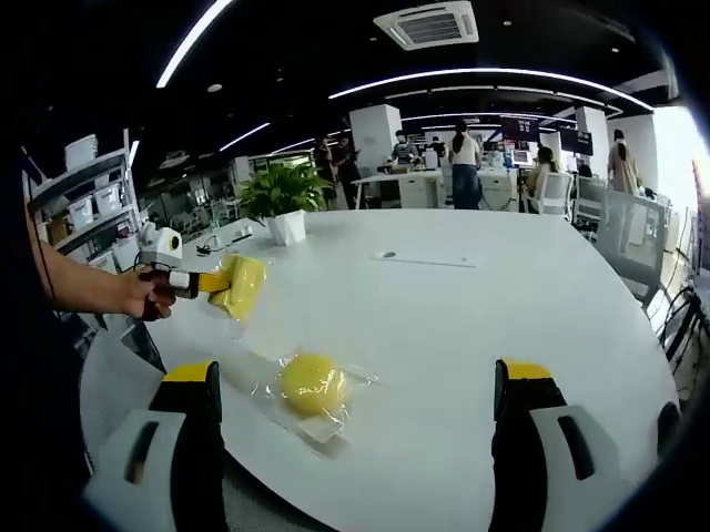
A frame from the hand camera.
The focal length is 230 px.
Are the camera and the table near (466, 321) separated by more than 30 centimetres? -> Yes.
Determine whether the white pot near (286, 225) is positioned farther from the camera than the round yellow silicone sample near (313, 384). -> Yes.
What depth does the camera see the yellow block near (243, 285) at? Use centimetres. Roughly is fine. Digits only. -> 29
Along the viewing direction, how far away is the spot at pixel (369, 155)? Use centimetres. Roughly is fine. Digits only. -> 518
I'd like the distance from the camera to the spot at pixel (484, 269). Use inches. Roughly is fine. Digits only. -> 21
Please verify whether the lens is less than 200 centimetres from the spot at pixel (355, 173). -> No.
